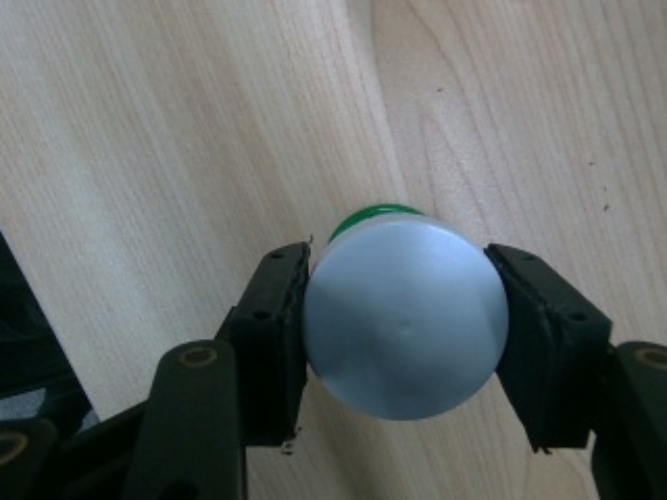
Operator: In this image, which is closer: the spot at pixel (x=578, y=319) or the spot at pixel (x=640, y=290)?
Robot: the spot at pixel (x=578, y=319)
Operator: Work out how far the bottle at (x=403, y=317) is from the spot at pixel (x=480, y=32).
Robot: about 0.091 m
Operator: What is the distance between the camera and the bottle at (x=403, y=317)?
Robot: about 0.082 m
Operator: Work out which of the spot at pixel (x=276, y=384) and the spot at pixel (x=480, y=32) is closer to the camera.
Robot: the spot at pixel (x=276, y=384)
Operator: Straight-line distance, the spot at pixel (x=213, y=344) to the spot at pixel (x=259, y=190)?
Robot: about 0.072 m
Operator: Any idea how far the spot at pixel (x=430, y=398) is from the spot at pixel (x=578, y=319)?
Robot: about 0.030 m
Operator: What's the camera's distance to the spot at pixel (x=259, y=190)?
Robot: about 0.137 m
